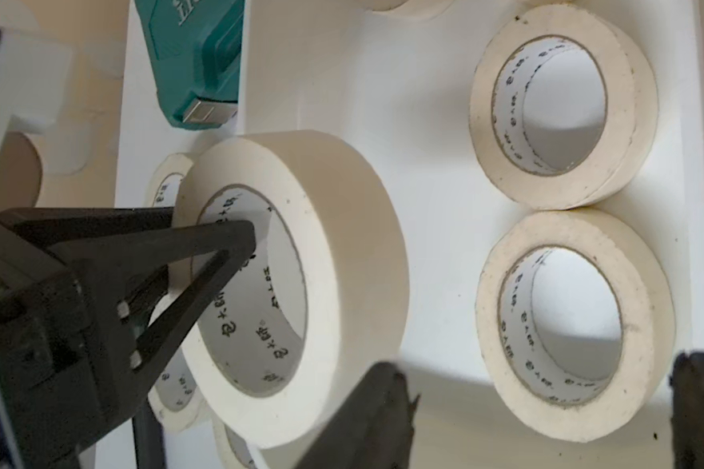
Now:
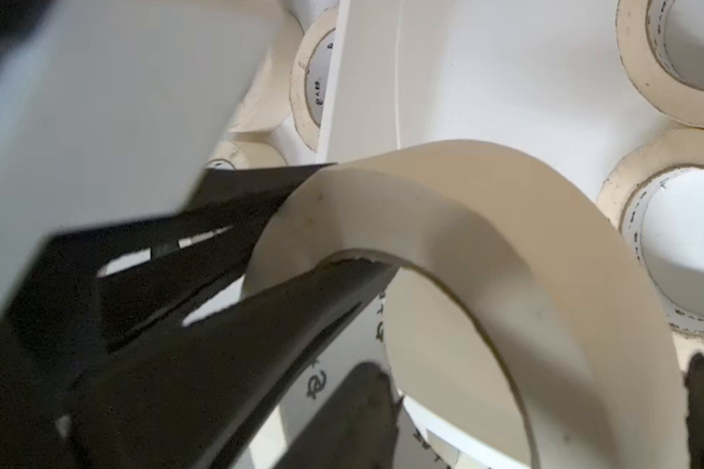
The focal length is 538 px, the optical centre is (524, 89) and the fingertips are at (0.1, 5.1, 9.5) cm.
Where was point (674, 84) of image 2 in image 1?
[521, 174]
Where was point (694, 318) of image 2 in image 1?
[581, 384]
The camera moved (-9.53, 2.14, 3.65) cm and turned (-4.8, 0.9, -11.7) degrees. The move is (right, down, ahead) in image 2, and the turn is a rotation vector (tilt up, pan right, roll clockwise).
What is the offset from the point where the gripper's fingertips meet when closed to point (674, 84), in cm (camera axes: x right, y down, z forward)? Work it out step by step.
Match in image 1: (521, 174)
Lens distortion: small
With the camera's turn undone = (521, 174) rotated by (4.8, -0.9, 11.7) degrees = (500, 125)
Shift in x = 500 - 674 = -174 px
Pixels from centre = 500 - 524 = -24 px
Depth = (focal length × move right - pixels from centre × move ahead) / shift = (538 × (-9.53) - (-24) × 3.65) / (-174) = (-5127.14 - (-87.6)) / (-174) = -5039.54 / (-174) = 29.0 cm
Right of the camera = (x - centre x) × depth / focal length = (674 - 524) × 29.0 / 538 = 8.1 cm
Down from the camera = (y - centre y) × depth / focal length = (84 - 89) × 29.0 / 538 = -0.3 cm
Offset = (right, down, depth) - fingertips = (8.1, -0.3, 29.0) - (0.1, 5.1, 9.5) = (8.0, -5.4, 19.5) cm
Would the fingertips close on that exact spot? no
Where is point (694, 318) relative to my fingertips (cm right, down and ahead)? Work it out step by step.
Match in image 1: (581, 384)
Lens distortion: small
With the camera's turn undone = (581, 384) rotated by (4.8, -0.9, 11.7) degrees = (516, 332)
Shift in x = 516 - 694 = -178 px
Pixels from centre = 516 - 524 = -8 px
Depth = (focal length × move right - pixels from centre × move ahead) / shift = (538 × (-9.53) - (-8) × 3.65) / (-178) = (-5127.14 - (-29.2)) / (-178) = -5097.94 / (-178) = 28.6 cm
Right of the camera ≈ 9.1 cm
Down from the camera ≈ 11.4 cm
Offset = (right, down, depth) - fingertips = (9.1, 11.4, 28.6) - (0.1, 5.1, 9.5) = (9.0, 6.3, 19.1) cm
Would the fingertips close on that exact spot? no
